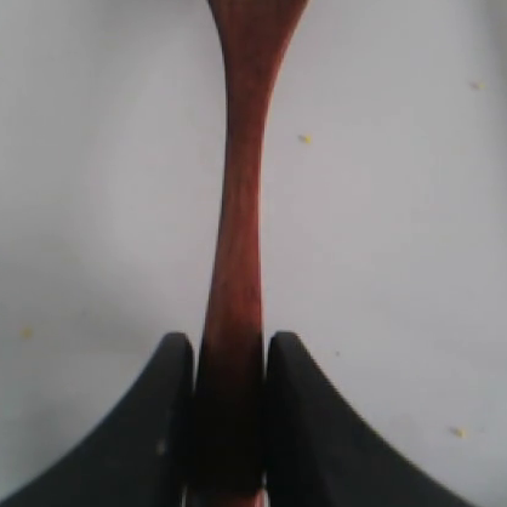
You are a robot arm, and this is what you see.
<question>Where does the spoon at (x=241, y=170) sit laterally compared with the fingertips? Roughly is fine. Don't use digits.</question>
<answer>Right: three millimetres</answer>
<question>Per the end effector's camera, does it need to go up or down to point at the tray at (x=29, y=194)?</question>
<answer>Up</answer>
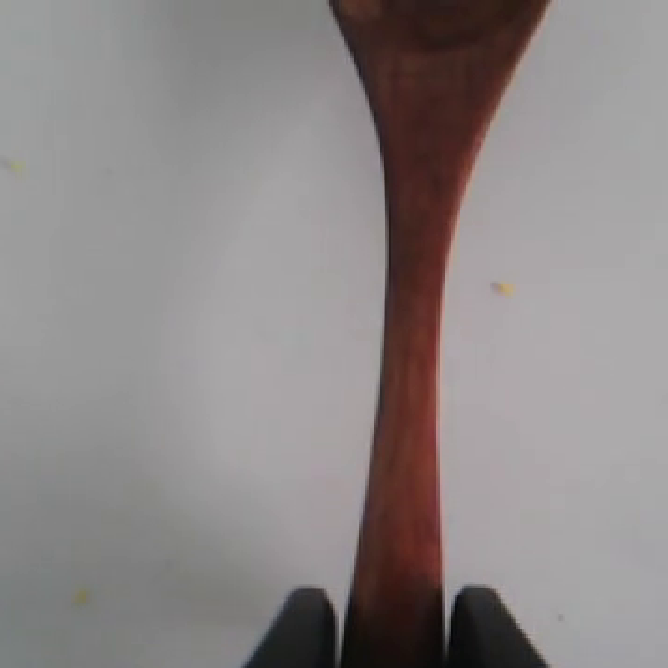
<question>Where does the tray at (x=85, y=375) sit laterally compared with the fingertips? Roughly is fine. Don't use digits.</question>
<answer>Left: forty-eight millimetres</answer>
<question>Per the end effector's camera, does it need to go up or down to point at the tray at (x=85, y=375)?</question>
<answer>Up</answer>
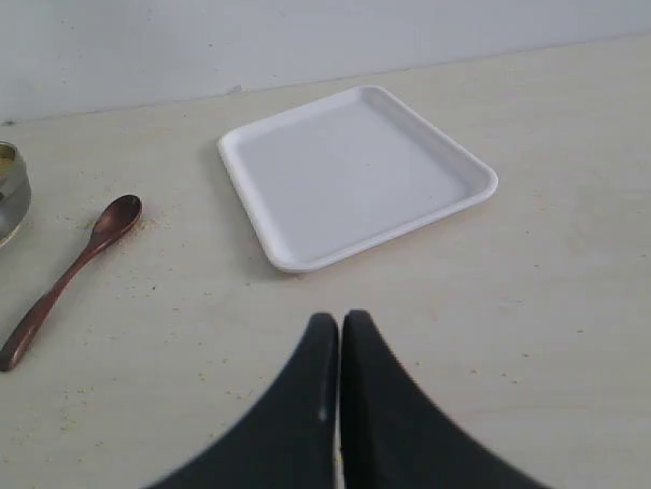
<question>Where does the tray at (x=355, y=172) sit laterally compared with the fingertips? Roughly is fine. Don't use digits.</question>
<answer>Right: seventeen millimetres</answer>
